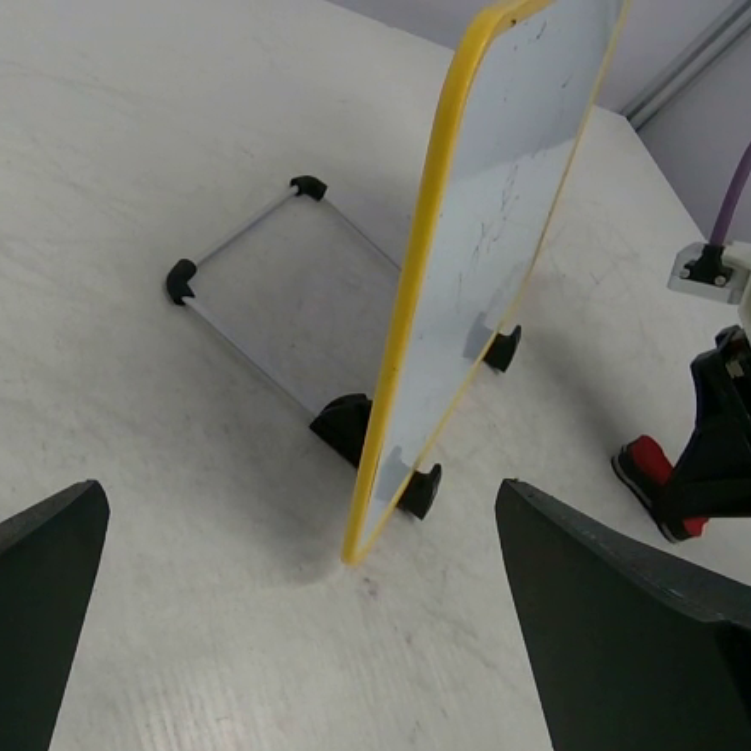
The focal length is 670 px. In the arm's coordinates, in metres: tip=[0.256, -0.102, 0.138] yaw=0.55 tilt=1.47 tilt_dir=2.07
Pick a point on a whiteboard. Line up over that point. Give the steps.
Whiteboard: pixel (528, 67)
Spot straight below the gripper: (140, 634)
Error right in the image ~ 0.046 m
Error up in the image ~ 0.127 m
Image right, in the arm's axes = (cos(yaw), sin(yaw)) = (cos(0.55), sin(0.55)) = (0.853, 0.523)
Image up, in the arm's axes = (-sin(yaw), cos(yaw)) = (-0.523, 0.853)
Move = error right * image right + error up * image up = 0.046 * (0.853, 0.523) + 0.127 * (-0.523, 0.853) = (-0.027, 0.132) m
Target = tip + move = (0.256, -0.102) + (-0.027, 0.132) = (0.229, 0.030) m
Distance to move = sqrt((-0.027)**2 + 0.132**2) = 0.135 m
Lined up before moving (within 0.02 m)? 0.135 >= 0.02, so no
